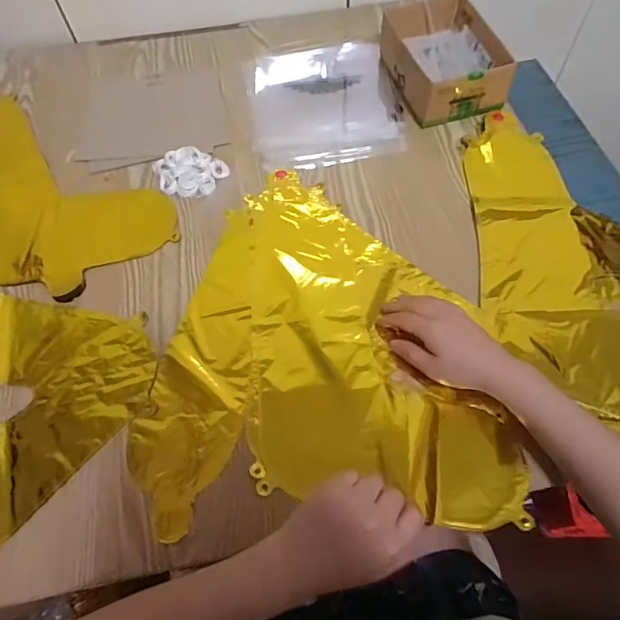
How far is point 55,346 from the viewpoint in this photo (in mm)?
523

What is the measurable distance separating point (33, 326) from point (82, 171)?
239mm

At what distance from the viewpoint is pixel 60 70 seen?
0.747 meters

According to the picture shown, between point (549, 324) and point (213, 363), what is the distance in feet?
1.190

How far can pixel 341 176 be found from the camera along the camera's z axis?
0.638 meters

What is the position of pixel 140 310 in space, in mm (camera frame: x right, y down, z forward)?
(-191, 0, 549)

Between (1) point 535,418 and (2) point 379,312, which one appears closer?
(1) point 535,418

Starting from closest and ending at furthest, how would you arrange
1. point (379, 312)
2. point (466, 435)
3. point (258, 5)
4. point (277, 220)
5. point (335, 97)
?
1. point (466, 435)
2. point (379, 312)
3. point (277, 220)
4. point (335, 97)
5. point (258, 5)

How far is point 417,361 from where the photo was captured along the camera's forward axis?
485 millimetres

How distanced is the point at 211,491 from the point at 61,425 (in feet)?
0.546

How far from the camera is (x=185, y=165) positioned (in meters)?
0.627

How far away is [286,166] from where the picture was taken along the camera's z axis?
0.650 metres

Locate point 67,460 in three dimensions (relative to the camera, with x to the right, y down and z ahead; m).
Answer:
(-0.232, 0.143, 0.463)

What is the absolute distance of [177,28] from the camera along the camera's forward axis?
0.814 m

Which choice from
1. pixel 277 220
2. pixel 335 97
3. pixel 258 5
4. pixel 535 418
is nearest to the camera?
pixel 535 418

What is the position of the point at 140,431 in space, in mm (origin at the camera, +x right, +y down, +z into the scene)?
(-168, 120, 480)

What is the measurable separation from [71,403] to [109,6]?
64.3cm

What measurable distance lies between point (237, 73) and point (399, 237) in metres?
0.380

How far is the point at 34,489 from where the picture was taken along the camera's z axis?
459mm

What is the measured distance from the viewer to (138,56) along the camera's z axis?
2.549ft

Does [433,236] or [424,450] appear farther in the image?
[433,236]

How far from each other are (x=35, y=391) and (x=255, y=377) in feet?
0.744

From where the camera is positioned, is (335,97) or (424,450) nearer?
(424,450)
